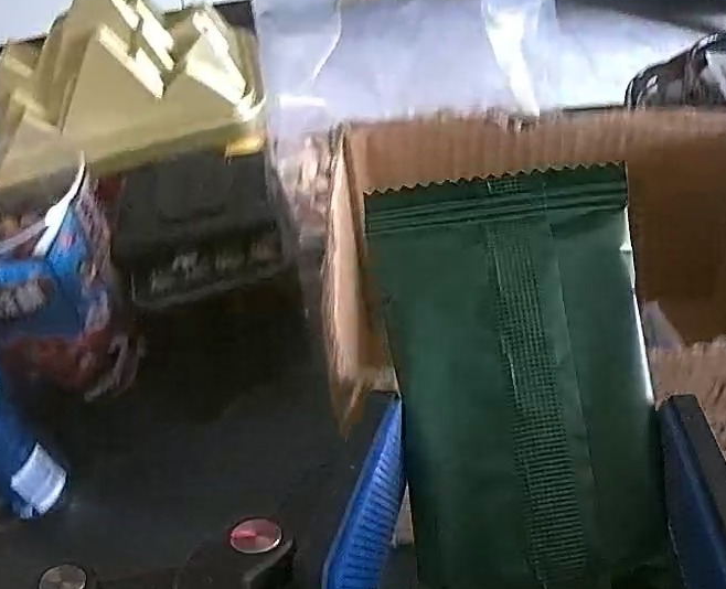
Locate the dark green snack packet and estimate the distance from the camera (millimetres).
(530, 406), 114mm
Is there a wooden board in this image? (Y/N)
N
